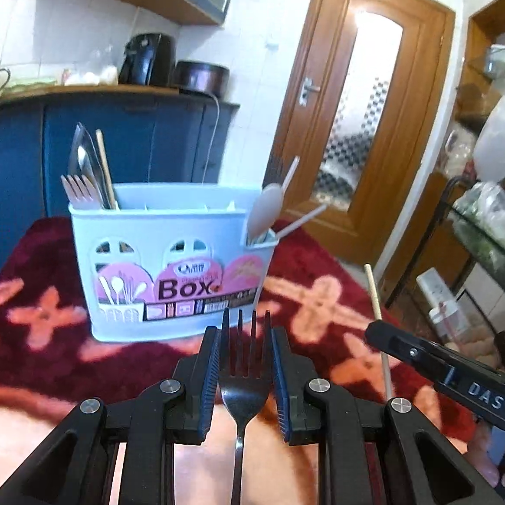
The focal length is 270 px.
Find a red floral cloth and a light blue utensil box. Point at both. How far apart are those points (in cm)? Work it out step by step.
Red floral cloth: pixel (35, 272), depth ~ 29.0 cm
Light blue utensil box: pixel (165, 246), depth ~ 21.2 cm
Difference in the image plane ~ 23.2 cm
Depth difference = 29.0 - 21.2 = 7.8 cm
Straight-line distance = sqrt(difference in the image plane**2 + depth difference**2) = sqrt(23.2**2 + 7.8**2) = 24.5 cm
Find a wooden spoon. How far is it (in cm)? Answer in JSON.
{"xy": [265, 207], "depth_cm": 21.2}
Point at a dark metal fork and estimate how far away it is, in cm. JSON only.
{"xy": [242, 385], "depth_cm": 9.6}
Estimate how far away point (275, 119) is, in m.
1.477
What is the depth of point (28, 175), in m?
0.451
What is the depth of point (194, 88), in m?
1.184
